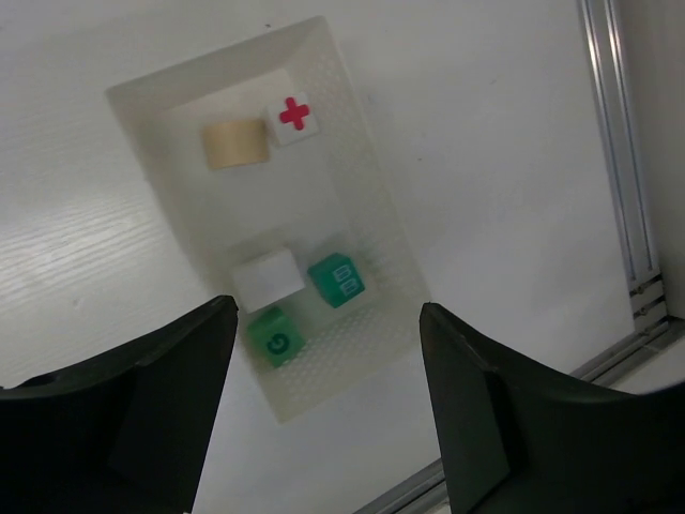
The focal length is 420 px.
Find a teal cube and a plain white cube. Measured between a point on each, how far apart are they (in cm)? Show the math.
Teal cube: at (338, 278), depth ~ 31.1 cm
Plain white cube: at (265, 281), depth ~ 30.4 cm
Gap in the image plane ~ 5.2 cm
Depth gap = 31.1 - 30.4 = 0.7 cm
Total distance = sqrt(gap in the image plane**2 + depth gap**2) = sqrt(5.2**2 + 0.7**2) = 5.2 cm
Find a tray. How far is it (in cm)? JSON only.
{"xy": [374, 205], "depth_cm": 28.6}
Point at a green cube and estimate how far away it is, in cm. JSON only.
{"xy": [276, 336], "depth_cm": 30.7}
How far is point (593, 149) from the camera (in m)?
0.421
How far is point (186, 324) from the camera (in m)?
0.112
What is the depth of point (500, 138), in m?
0.382
